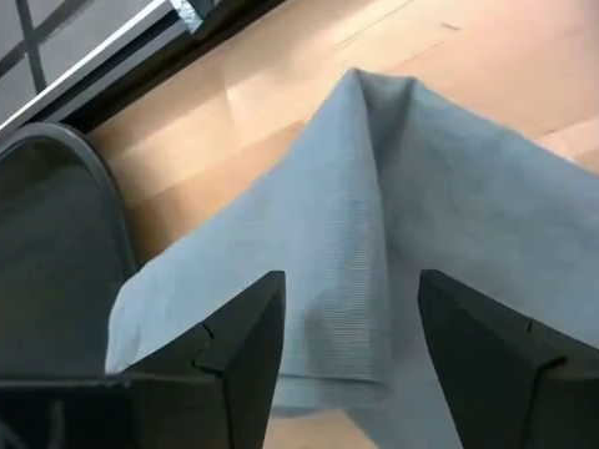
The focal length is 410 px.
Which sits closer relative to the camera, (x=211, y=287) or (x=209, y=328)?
(x=209, y=328)

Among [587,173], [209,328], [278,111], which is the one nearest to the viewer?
[209,328]

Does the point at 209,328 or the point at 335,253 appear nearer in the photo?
the point at 209,328

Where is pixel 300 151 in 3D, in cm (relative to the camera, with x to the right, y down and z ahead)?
(0.0, -2.6, 14.7)

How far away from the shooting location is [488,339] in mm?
71

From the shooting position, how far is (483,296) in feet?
0.28

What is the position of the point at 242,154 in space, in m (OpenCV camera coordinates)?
(-0.026, -0.033, 0.191)

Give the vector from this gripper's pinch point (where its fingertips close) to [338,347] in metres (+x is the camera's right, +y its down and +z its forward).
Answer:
(-0.005, 0.017, 0.008)

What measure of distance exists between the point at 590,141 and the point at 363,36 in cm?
9.1

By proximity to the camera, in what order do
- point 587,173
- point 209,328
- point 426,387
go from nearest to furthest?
1. point 209,328
2. point 587,173
3. point 426,387

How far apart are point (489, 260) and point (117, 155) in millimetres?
195

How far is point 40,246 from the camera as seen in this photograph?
0.867 ft

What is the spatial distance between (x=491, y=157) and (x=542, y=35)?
4.5 cm

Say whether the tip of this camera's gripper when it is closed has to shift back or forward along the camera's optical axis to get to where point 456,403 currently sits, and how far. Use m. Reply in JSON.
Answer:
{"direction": "back", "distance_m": 0.023}

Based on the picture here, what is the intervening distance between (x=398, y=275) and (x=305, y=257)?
41mm

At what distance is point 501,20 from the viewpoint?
13.6 cm

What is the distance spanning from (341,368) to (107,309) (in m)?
0.17

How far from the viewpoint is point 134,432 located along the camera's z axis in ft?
0.12

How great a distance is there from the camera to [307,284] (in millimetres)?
124

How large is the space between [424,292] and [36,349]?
263 mm

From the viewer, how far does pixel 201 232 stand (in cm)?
17.5

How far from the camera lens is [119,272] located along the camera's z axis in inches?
9.01

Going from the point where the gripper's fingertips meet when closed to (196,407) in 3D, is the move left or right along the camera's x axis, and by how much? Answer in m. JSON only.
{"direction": "left", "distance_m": 0.028}

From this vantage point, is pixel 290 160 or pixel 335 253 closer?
pixel 335 253

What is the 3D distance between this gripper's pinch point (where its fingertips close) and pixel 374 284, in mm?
12

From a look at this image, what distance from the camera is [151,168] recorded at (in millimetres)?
218

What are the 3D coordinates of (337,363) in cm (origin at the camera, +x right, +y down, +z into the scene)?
(1.1, 4.0, 11.7)
